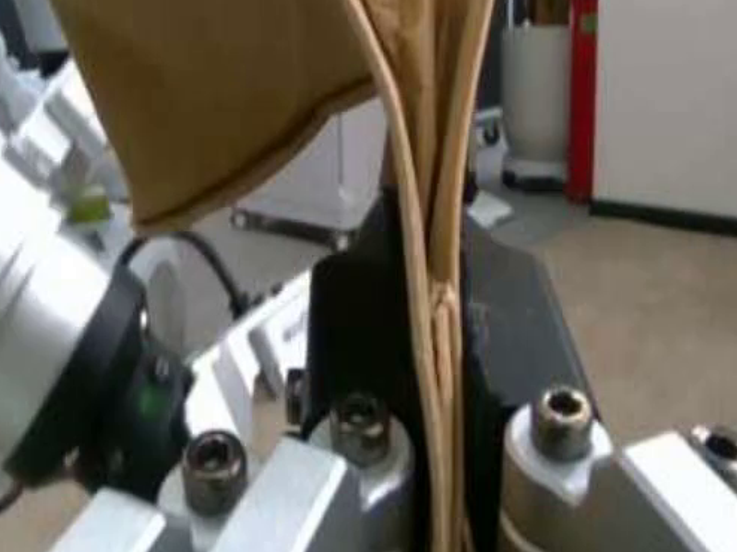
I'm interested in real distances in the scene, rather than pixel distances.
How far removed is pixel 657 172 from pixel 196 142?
7.715 feet

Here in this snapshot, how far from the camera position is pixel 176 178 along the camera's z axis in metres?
0.13

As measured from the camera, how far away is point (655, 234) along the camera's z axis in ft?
7.27

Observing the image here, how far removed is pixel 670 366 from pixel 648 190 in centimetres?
99.1

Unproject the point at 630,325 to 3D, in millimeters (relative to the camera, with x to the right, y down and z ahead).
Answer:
(574, 79, 1614)

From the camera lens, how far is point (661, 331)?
1571 millimetres

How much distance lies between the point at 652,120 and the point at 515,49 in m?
0.73

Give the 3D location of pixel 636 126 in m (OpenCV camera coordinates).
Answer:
(0.842, -0.358, 2.298)

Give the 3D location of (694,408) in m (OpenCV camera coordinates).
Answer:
(0.559, 0.168, 1.266)

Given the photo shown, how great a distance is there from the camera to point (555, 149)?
2.80m

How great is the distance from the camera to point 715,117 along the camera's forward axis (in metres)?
2.13

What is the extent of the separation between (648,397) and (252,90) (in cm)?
131.6

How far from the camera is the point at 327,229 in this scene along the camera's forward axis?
229.4cm

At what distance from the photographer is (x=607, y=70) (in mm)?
2333

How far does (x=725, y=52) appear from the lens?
2.08m

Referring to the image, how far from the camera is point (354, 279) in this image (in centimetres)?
11.8
